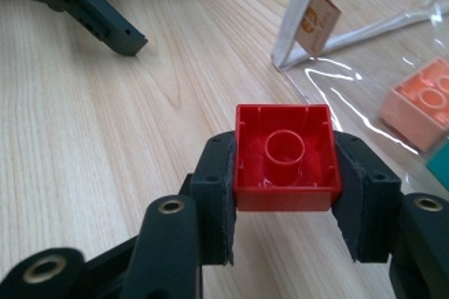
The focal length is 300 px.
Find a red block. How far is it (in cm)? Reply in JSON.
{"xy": [287, 178], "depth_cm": 9.0}
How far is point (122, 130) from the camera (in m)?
0.158
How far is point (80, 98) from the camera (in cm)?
17.0
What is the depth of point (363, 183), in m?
0.071
